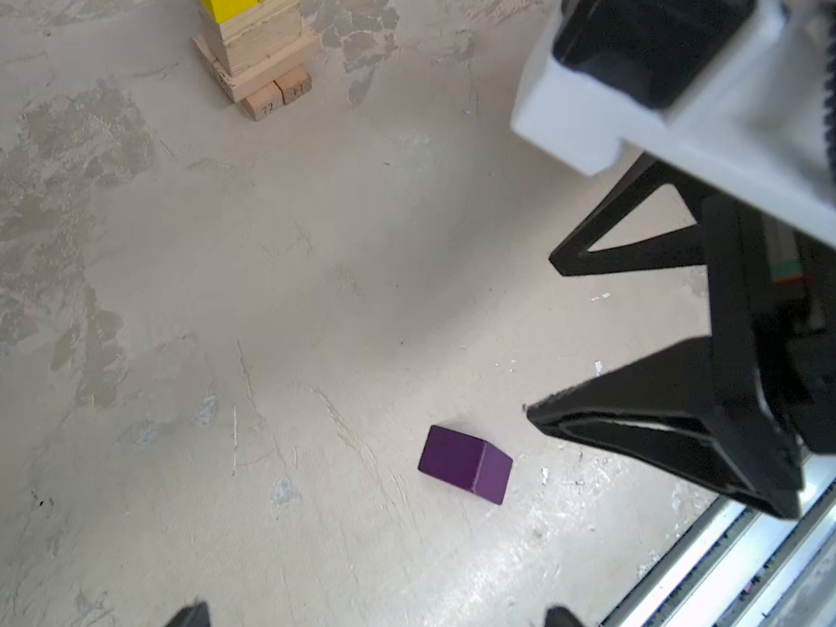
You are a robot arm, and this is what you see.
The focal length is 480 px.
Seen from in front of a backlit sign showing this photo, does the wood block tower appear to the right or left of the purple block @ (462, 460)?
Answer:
left
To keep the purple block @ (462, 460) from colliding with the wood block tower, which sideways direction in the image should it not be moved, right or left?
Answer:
left
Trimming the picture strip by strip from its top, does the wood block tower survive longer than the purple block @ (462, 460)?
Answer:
no
